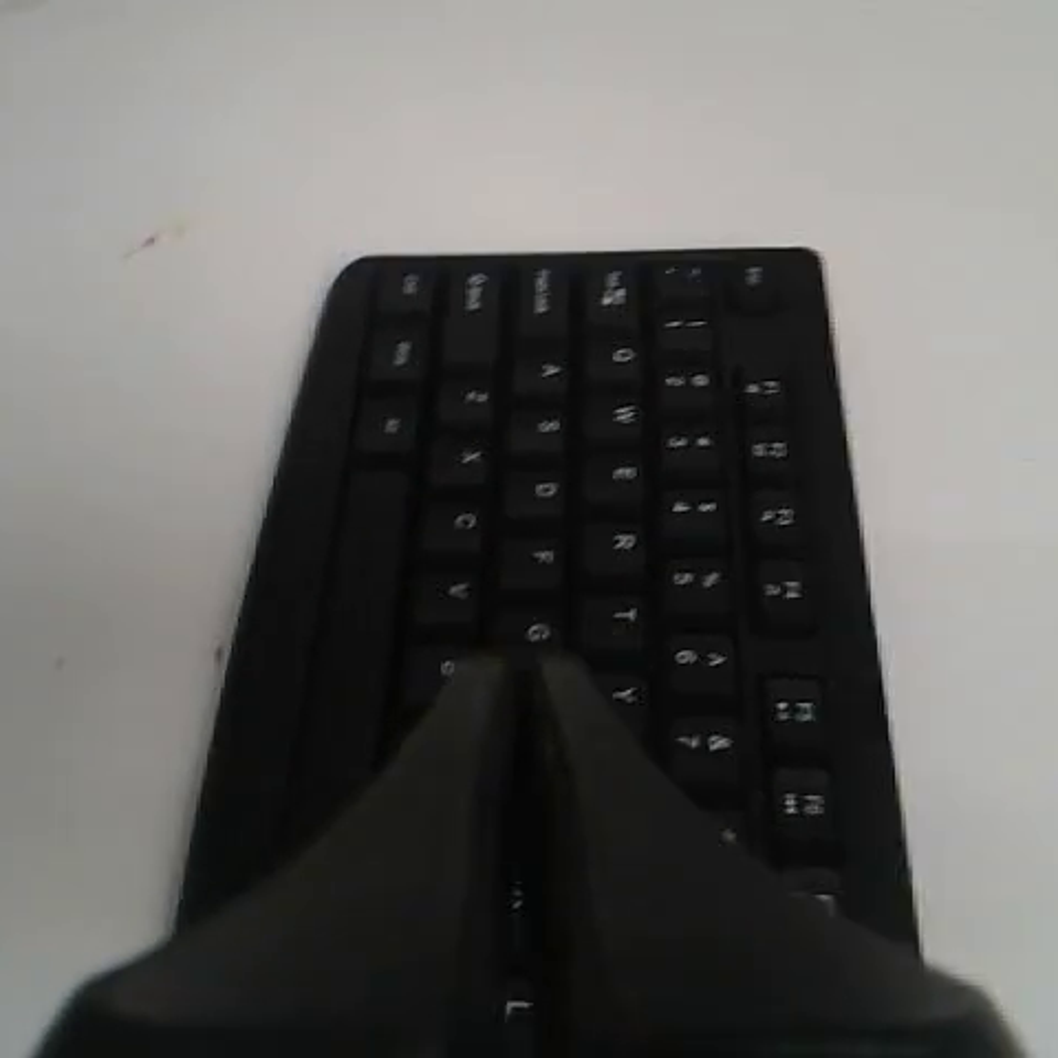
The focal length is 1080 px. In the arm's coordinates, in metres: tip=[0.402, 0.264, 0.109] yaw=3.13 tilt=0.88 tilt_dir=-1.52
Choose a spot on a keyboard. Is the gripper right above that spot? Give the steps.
Keyboard: at (578, 452)
Going straight down, the gripper lands at: (545, 943)
Error right in the image ≈ 0.010 m
Error up in the image ≈ 0.112 m
Image right, in the arm's axes = (cos(yaw), sin(yaw)) = (cos(3.13), sin(3.13)) = (-1.000, 0.012)
Image up, in the arm's axes = (-sin(yaw), cos(yaw)) = (-0.012, -1.000)
Move = error right × image right + error up × image up = 0.010 × (-1.000, 0.012) + 0.112 × (-0.012, -1.000) = (-0.011, -0.112) m
New position = tip + move = (0.402, 0.264) + (-0.011, -0.112) = (0.391, 0.152) m
Length of the move = √((-0.011)² + (-0.112)²) = 0.113 m
Lined up (within 0.02 m)? 0.113 ≥ 0.02, so no
